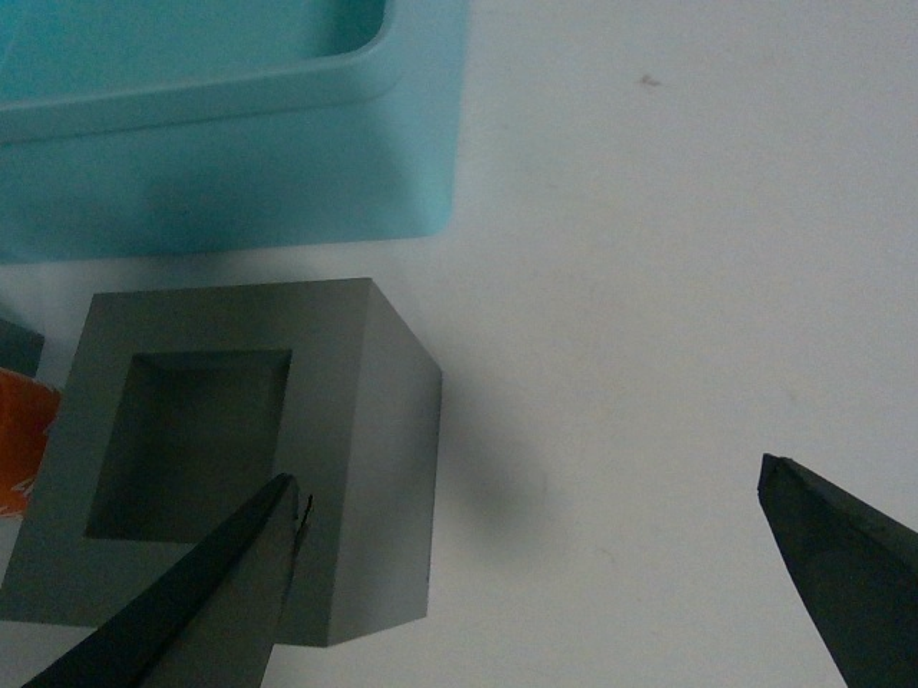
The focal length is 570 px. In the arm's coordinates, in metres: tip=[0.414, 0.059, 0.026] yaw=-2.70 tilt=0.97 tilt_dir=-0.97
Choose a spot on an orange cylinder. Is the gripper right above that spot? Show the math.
Orange cylinder: pixel (30, 404)
Where the gripper would land: (547, 545)
Gap right in the picture ≈ -0.154 m
Gap up in the picture ≈ 0.035 m
Picture right, in the arm's axes = (cos(yaw), sin(yaw)) = (cos(-2.70), sin(-2.70)) = (-0.904, -0.427)
Picture up, in the arm's axes = (-sin(yaw), cos(yaw)) = (0.427, -0.904)
Move = gap right × picture right + gap up × picture up = -0.154 × (-0.904, -0.427) + 0.035 × (0.427, -0.904) = (0.154, 0.034) m
New position = tip + move = (0.414, 0.059) + (0.154, 0.034) = (0.568, 0.093) m
Length of the move = √(0.154² + 0.034²) = 0.158 m
Lined up (within 0.02 m)? 0.158 ≥ 0.02, so no
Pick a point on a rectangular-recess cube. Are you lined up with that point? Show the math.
Rectangular-recess cube: pixel (205, 393)
Where the gripper would land: (547, 545)
Gap right in the picture ≈ -0.090 m
Gap up in the picture ≈ 0.034 m
Picture right, in the arm's axes = (cos(yaw), sin(yaw)) = (cos(-2.70), sin(-2.70)) = (-0.904, -0.427)
Picture up, in the arm's axes = (-sin(yaw), cos(yaw)) = (0.427, -0.904)
Move = gap right × picture right + gap up × picture up = -0.090 × (-0.904, -0.427) + 0.034 × (0.427, -0.904) = (0.096, 0.008) m
New position = tip + move = (0.414, 0.059) + (0.096, 0.008) = (0.510, 0.067) m
Length of the move = √(0.096² + 0.008²) = 0.096 m
Lined up (within 0.02 m)? 0.096 ≥ 0.02, so no
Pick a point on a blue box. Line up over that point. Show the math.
Blue box: pixel (169, 125)
Where the gripper would land: (547, 545)
Gap right in the picture ≈ -0.103 m
Gap up in the picture ≈ 0.114 m
Picture right, in the arm's axes = (cos(yaw), sin(yaw)) = (cos(-2.70), sin(-2.70)) = (-0.904, -0.427)
Picture up, in the arm's axes = (-sin(yaw), cos(yaw)) = (0.427, -0.904)
Move = gap right × picture right + gap up × picture up = -0.103 × (-0.904, -0.427) + 0.114 × (0.427, -0.904) = (0.142, -0.059) m
New position = tip + move = (0.414, 0.059) + (0.142, -0.059) = (0.556, 0.000) m
Length of the move = √(0.142² + (-0.059)²) = 0.154 m
Lined up already (within 0.02 m)? 0.154 ≥ 0.02, so no
